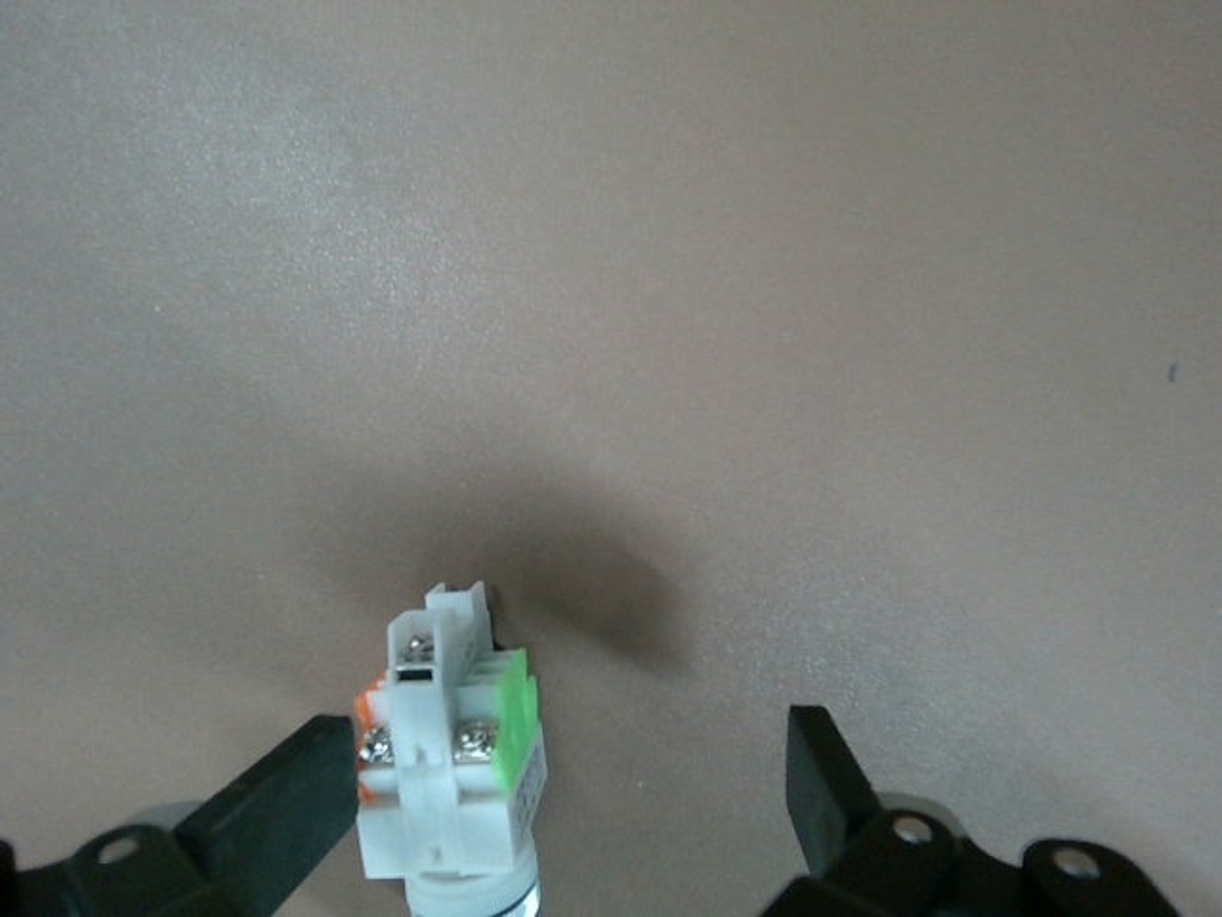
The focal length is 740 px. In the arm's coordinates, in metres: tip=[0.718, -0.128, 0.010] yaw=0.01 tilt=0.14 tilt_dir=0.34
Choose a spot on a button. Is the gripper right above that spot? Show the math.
Button: pixel (451, 747)
Going straight down, the gripper lands at: (566, 721)
Offset right in the image: about -0.024 m
Offset up in the image: about 0.010 m, ignoring height (the point only appears below the landing spot because of the viewpoint)
Image right, in the arm's axes = (cos(yaw), sin(yaw)) = (cos(0.01), sin(0.01)) = (1.000, 0.010)
Image up, in the arm's axes = (-sin(yaw), cos(yaw)) = (-0.010, 1.000)
Move = offset right * image right + offset up * image up = -0.024 * (1.000, 0.010) + 0.010 * (-0.010, 1.000) = (-0.024, 0.010) m
Target = tip + move = (0.718, -0.128) + (-0.024, 0.010) = (0.694, -0.118) m
Distance to move = sqrt((-0.024)^2 + 0.010^2) = 0.026 m
Lined up (within 0.02 m)? 0.026 >= 0.02, so no
